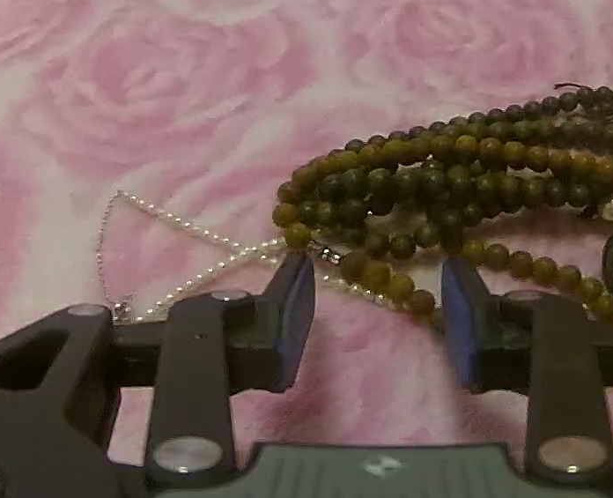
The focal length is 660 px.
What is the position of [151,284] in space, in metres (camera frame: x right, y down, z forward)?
(-0.046, 0.012, 0.194)

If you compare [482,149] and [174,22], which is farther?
[174,22]

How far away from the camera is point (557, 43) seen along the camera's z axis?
0.270m

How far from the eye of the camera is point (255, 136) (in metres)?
0.234

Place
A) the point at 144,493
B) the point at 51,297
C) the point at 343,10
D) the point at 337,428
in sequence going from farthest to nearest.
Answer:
the point at 343,10 → the point at 51,297 → the point at 337,428 → the point at 144,493

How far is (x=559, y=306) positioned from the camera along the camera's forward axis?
0.326 feet

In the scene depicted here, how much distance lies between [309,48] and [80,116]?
3.94 inches

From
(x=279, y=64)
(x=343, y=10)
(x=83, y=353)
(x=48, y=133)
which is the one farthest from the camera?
(x=343, y=10)

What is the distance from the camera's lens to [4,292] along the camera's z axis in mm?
190

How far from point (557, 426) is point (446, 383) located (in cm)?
10.6

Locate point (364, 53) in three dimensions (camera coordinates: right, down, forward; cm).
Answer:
(2.4, -8.2, 26.6)

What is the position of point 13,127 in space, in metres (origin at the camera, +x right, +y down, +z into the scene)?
(-0.115, -0.042, 0.236)

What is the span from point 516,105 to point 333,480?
8.09 inches

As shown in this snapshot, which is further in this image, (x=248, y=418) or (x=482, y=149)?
(x=482, y=149)

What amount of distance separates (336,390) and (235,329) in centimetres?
7.6

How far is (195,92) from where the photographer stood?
9.84 inches

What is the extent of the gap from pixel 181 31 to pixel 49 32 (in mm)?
65

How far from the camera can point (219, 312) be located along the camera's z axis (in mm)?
102

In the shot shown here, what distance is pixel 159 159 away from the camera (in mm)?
226

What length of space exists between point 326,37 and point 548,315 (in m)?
0.206

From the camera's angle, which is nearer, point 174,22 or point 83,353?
point 83,353

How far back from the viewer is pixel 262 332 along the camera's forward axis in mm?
103

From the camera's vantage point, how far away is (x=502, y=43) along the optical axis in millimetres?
269
